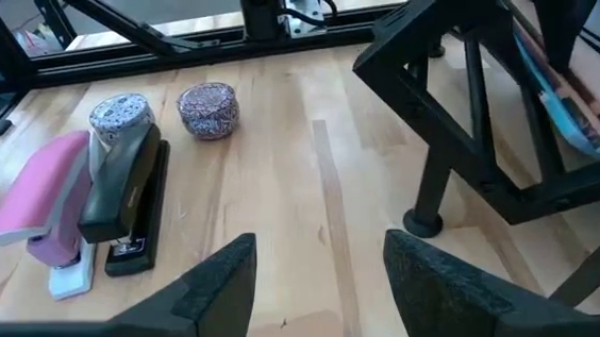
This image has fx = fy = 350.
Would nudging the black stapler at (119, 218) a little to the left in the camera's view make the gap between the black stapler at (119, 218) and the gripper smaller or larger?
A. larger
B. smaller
A.
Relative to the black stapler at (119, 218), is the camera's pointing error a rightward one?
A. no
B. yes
B.
